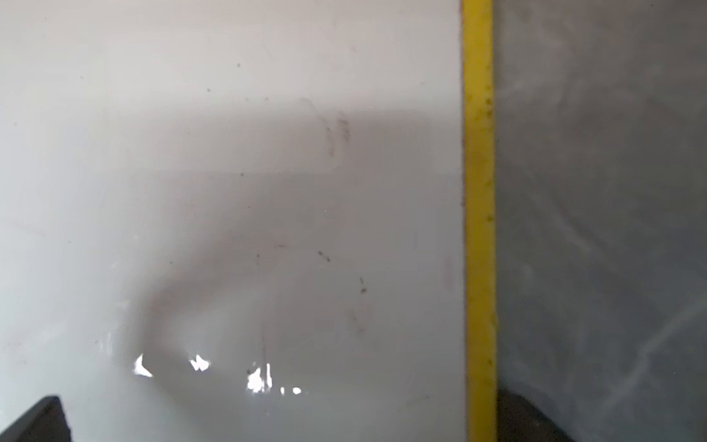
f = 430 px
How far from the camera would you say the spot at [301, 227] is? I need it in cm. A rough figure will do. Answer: Approx. 10 centimeters
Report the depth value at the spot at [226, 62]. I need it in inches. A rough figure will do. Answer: Approx. 4 inches
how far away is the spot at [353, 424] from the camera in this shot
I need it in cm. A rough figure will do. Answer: Approx. 11 centimeters
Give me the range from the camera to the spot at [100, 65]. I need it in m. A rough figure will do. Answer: Approx. 0.10 meters
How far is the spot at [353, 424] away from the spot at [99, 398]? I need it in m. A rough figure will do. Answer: Approx. 0.07 meters
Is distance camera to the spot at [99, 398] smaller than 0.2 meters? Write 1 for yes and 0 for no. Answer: 1
